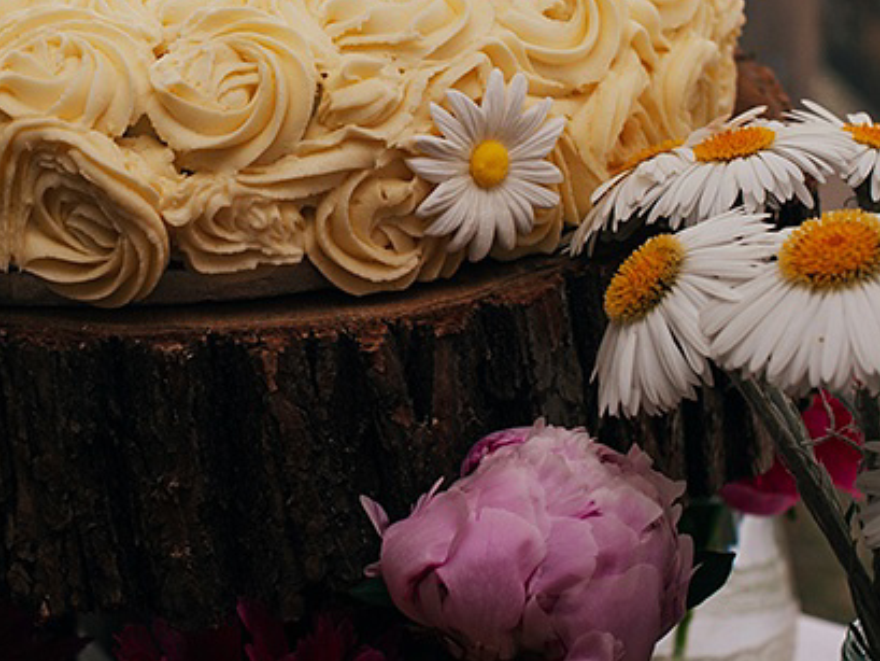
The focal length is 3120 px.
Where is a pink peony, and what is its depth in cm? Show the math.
Location: (547, 560)
Endpoints: (375, 526), (685, 586)
Size in the image = √((685 − 375)² + (586 − 526)²) = 316 px
Actual size ≈ 9.5 cm
Depth = focal length × actual size ÷ size in the image = 3120 × 9.5 ÷ 316 = 93.8 cm
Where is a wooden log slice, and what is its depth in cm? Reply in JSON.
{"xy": [74, 414], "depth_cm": 96.0}
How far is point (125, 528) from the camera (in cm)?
97.3
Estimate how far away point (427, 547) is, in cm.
93.1
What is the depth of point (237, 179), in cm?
95.7
